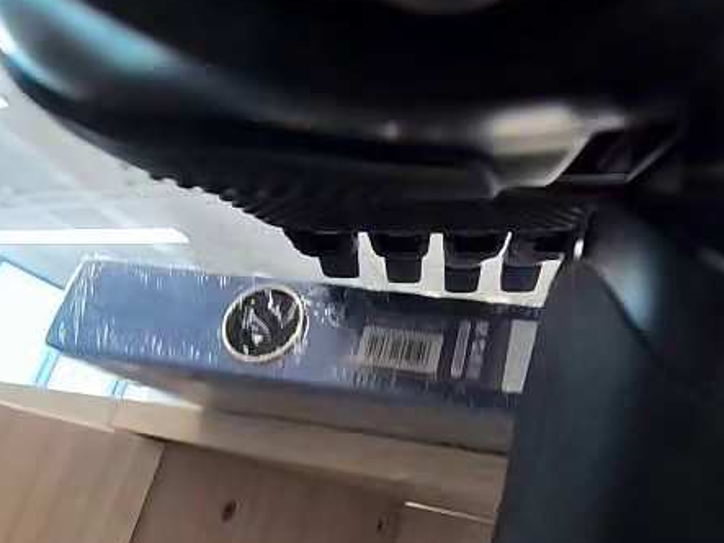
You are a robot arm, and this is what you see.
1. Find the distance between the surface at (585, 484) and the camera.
5.1cm
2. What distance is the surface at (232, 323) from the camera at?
14.9cm
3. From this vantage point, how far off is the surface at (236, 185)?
6.9cm
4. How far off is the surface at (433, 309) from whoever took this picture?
13.1cm
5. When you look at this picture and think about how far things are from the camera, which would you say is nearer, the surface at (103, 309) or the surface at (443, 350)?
the surface at (443, 350)
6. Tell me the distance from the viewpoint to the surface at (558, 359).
6.0cm
